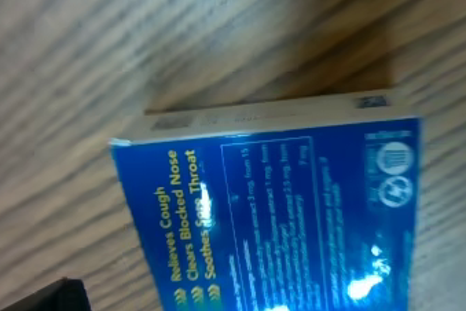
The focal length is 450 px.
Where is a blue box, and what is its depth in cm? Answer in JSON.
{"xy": [268, 185], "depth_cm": 11.9}
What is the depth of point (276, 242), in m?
0.124
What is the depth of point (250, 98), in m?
0.142
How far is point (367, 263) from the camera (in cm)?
12.7
